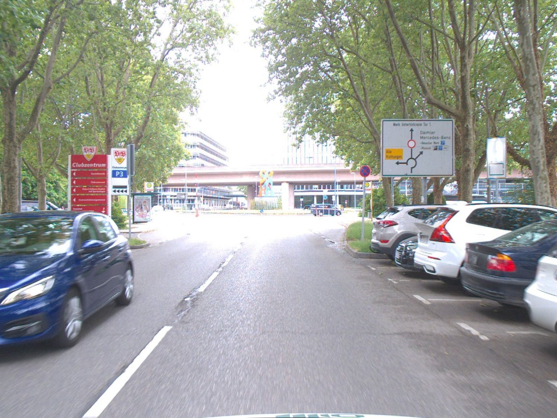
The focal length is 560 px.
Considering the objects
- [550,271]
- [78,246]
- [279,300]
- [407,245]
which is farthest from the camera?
[407,245]

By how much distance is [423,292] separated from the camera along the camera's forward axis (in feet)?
34.0

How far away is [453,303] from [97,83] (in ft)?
112

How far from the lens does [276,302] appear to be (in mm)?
9097

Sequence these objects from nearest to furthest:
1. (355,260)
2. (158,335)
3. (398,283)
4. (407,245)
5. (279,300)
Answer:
(158,335) < (279,300) < (398,283) < (407,245) < (355,260)

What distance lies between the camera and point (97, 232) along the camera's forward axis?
7.71 m

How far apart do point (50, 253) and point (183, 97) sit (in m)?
35.2

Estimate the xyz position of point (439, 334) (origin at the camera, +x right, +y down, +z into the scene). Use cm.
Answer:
(197, 147, 684)

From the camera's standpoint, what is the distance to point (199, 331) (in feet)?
22.9

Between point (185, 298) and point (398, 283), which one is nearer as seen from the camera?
point (185, 298)

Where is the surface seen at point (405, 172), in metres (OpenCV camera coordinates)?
(4.39, -1.20, 19.39)

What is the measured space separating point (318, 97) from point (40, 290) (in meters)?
29.6

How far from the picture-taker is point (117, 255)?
8171 millimetres

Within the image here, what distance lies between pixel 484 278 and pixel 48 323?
5693 millimetres

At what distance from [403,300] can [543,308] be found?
12.1 ft

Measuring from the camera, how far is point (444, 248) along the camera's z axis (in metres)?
10.2

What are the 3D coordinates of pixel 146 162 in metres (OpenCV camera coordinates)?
(-15.25, -5.18, 65.40)

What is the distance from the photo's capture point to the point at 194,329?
7081mm

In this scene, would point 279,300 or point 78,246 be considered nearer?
point 78,246

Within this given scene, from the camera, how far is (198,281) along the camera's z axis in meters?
11.7

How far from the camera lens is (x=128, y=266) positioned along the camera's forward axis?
8799 millimetres

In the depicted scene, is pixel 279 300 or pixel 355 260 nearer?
pixel 279 300

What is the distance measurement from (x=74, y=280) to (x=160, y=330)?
1.22 meters
